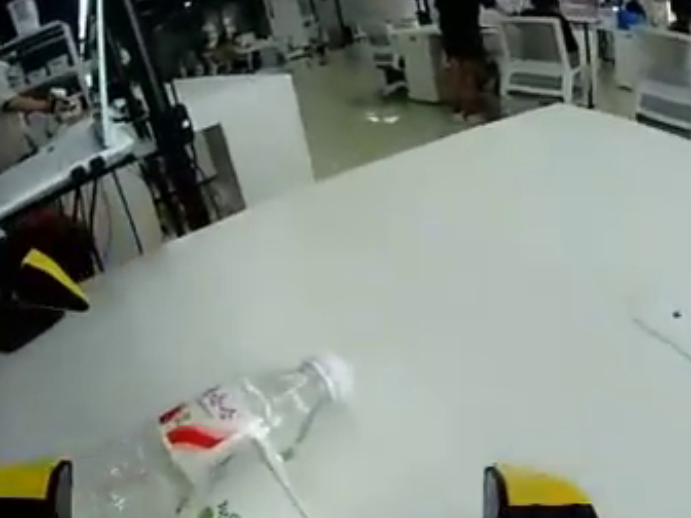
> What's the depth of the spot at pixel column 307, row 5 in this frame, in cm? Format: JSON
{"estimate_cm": 518.5}
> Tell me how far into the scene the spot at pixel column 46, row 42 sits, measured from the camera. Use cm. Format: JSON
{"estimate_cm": 317.8}
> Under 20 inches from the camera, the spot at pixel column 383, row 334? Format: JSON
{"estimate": true}
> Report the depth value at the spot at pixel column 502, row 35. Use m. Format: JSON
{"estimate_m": 2.491}
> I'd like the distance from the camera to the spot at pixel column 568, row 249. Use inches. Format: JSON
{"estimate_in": 15.5}
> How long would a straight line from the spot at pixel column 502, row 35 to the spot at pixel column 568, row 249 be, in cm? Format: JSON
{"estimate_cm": 270.1}
